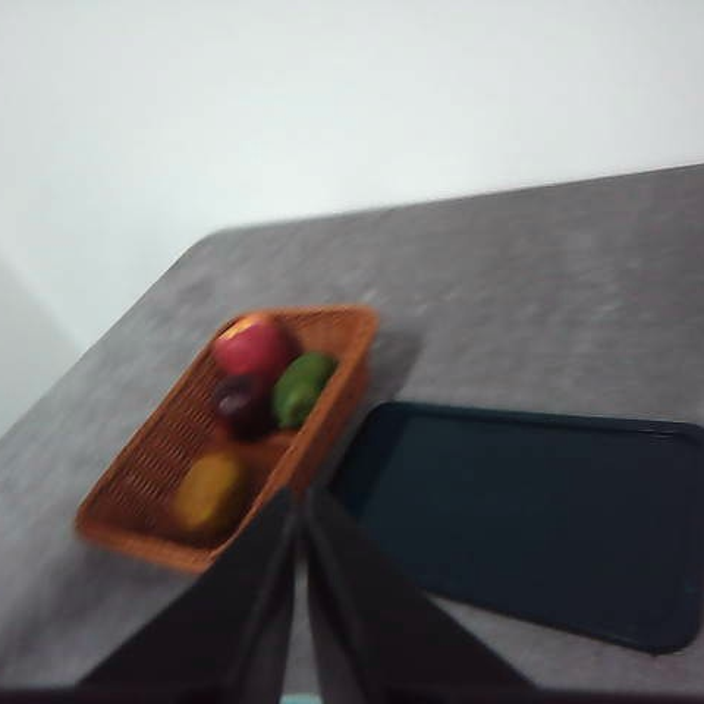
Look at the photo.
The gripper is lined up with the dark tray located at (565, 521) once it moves 174 mm right and 189 mm down.
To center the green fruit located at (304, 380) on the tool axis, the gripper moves 6 mm right and 160 mm down.
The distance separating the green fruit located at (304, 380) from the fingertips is 450 mm.
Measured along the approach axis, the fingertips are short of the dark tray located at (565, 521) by 259 mm.
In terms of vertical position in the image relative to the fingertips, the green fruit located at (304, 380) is further up.
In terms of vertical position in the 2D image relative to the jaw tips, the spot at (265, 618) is further down.
